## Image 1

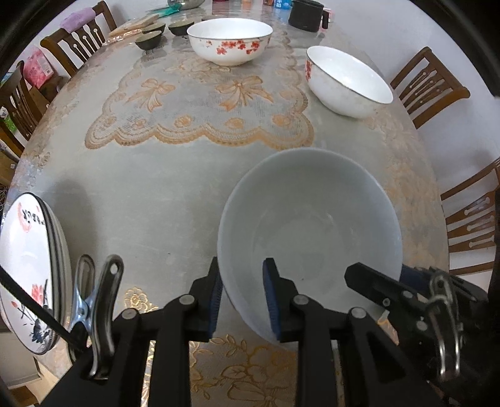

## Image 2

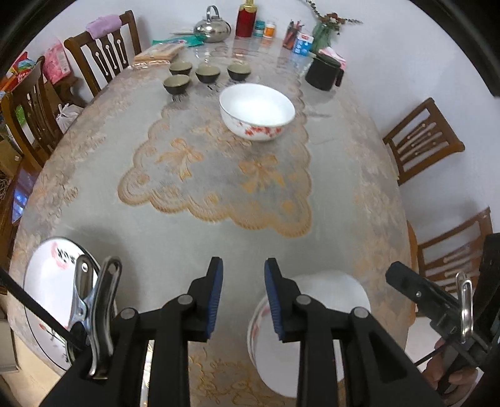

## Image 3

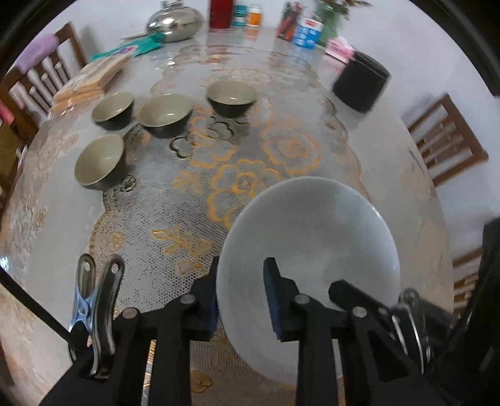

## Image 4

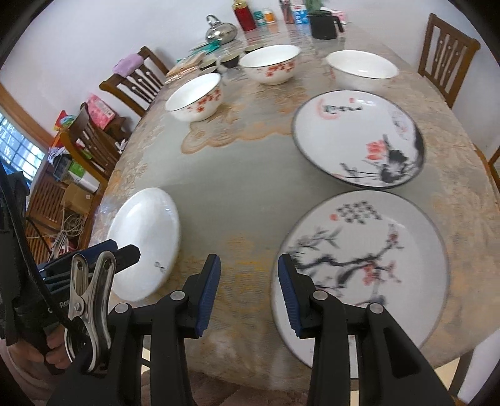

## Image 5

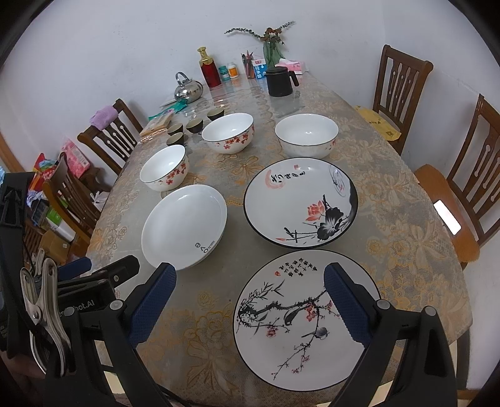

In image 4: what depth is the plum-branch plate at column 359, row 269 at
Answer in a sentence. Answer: That's 15.8 cm.
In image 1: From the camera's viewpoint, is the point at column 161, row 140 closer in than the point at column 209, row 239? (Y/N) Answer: N.
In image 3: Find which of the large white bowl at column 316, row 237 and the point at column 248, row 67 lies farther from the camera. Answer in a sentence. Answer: The more distant is the point at column 248, row 67.
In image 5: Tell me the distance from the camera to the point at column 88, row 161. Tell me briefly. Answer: About 128.6 cm.
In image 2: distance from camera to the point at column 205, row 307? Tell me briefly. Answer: 7.3 cm from the camera.
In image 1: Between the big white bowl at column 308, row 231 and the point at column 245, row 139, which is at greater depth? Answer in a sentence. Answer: The point at column 245, row 139 lies farther out.
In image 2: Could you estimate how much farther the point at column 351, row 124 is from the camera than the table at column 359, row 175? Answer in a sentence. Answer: The point at column 351, row 124 sits 7.4 cm further back.
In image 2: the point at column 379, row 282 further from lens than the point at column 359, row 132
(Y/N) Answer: N.
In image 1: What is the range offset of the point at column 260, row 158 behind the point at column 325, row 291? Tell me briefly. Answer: Approximately 4.9 cm.
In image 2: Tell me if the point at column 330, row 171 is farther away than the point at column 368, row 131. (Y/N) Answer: N.
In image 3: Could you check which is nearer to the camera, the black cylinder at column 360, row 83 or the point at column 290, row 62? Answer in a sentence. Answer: That's the black cylinder at column 360, row 83.
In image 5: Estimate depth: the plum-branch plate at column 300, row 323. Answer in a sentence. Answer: I'd say 20.2 cm.
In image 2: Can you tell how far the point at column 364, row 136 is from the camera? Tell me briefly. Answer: About 40.1 cm.
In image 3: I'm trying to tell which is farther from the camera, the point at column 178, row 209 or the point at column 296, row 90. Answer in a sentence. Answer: The point at column 296, row 90 is the farther one.
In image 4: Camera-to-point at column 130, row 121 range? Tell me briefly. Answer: 142.2 cm.
